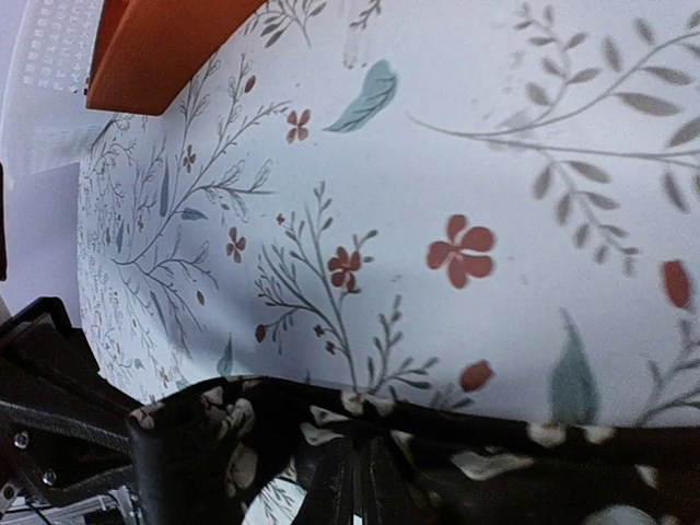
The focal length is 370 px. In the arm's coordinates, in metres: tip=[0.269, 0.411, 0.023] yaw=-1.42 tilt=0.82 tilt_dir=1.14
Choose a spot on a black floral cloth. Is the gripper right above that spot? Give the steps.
Black floral cloth: at (389, 462)
Where the gripper would land: (365, 446)
Offset right in the image ≈ 0.017 m
Offset up in the image ≈ 0.006 m (as if seen from straight overhead; perspective puts the point's pixel below the landing spot)
Image right, in the arm's axes = (cos(yaw), sin(yaw)) = (cos(-1.42), sin(-1.42)) = (0.150, -0.989)
Image up, in the arm's axes = (-sin(yaw), cos(yaw)) = (0.989, 0.150)
Move = offset right × image right + offset up × image up = 0.017 × (0.150, -0.989) + 0.006 × (0.989, 0.150) = (0.008, -0.016) m
New position = tip + move = (0.269, 0.411) + (0.008, -0.016) = (0.277, 0.395) m
Distance to move = √(0.008² + (-0.016)²) = 0.018 m
Lined up (within 0.02 m)? 0.018 < 0.02, so yes
